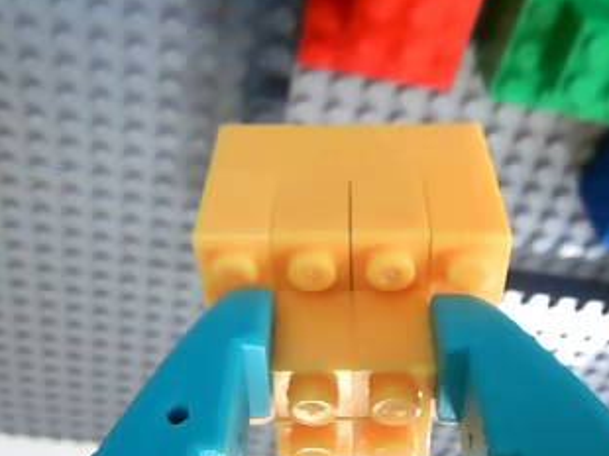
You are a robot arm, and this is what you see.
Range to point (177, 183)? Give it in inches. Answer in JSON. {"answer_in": 7}
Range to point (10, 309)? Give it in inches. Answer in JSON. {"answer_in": 8}
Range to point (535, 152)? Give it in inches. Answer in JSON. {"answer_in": 7}
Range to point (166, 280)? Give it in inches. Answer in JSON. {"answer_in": 8}
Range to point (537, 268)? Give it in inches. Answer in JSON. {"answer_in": 8}
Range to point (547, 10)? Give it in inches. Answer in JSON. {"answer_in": 5}
